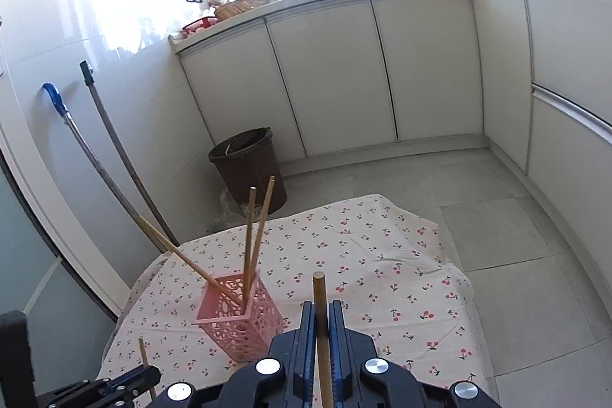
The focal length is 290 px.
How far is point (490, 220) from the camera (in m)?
0.788
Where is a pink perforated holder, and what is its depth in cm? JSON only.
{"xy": [243, 337], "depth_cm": 31.2}
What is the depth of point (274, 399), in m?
0.065
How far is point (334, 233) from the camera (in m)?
0.498
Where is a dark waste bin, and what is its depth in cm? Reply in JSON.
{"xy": [243, 160], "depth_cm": 93.2}
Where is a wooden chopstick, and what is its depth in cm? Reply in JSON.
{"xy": [171, 247], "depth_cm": 31.7}
